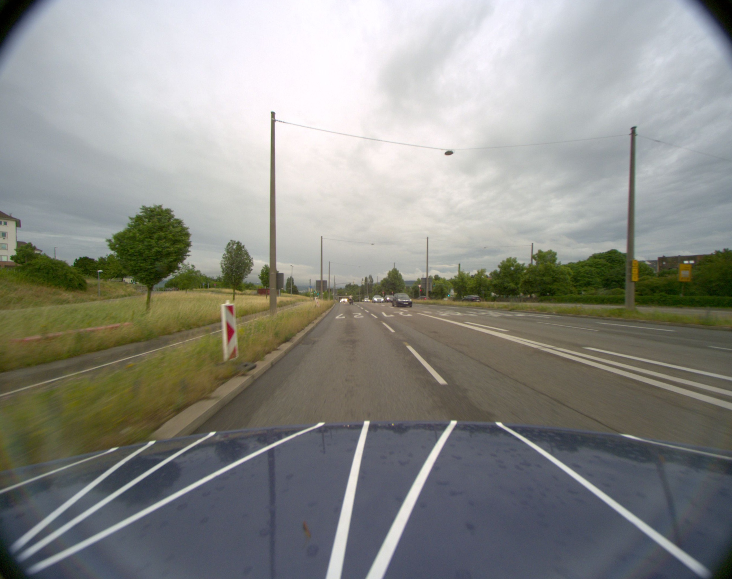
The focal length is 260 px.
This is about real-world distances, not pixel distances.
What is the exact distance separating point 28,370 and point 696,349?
61.1 ft

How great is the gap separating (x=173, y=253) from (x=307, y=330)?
37.2ft

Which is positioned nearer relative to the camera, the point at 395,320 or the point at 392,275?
the point at 395,320

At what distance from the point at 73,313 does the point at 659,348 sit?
26.5 meters

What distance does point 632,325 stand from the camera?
45.5 ft

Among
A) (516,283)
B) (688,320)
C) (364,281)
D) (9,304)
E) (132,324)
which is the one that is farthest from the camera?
(364,281)

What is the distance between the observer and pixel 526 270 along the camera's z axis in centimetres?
4677

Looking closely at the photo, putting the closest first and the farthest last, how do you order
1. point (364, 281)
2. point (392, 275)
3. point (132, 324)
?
point (132, 324)
point (392, 275)
point (364, 281)

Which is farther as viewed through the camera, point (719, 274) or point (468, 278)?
point (468, 278)

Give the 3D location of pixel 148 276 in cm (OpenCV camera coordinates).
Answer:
(-1327, -97, 1561)

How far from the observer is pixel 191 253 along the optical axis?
55.2ft

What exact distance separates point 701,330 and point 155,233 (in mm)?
29239

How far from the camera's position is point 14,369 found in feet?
21.8

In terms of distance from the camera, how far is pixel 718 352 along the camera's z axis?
7.03 metres

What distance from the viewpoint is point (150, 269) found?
15.2 meters

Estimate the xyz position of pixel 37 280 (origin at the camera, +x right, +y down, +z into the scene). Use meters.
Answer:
(-39.86, -1.49, 31.10)

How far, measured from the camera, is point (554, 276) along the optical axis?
4398cm

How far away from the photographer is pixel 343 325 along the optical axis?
13.3 m

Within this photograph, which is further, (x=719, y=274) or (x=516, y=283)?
(x=516, y=283)

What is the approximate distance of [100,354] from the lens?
878cm

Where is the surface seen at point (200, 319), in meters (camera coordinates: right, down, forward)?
(-9.57, 1.56, 14.72)

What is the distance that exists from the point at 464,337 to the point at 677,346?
6.13 metres

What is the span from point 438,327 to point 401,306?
17.5 meters
